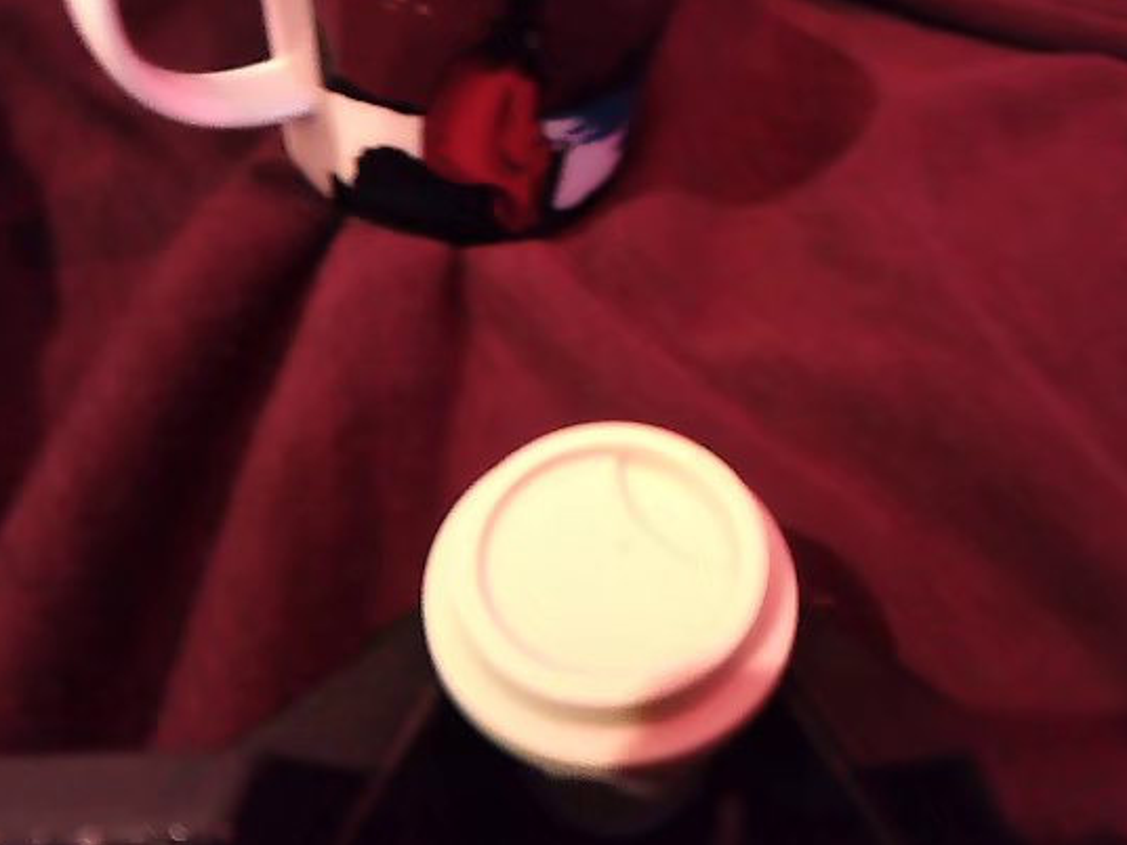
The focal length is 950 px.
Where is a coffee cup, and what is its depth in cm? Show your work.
Pixel: (610, 591)
Endpoints: (484, 734), (745, 487)
Apparent size = √((745 - 484)² + (734 - 487)²) = 359 px
True size ≈ 3.3 cm
Distance from the camera = focal length × true size / apparent size = 950 × 3.3 / 359 = 8.7 cm
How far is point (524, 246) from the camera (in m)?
0.180
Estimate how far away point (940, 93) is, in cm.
23.3
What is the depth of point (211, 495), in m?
0.131
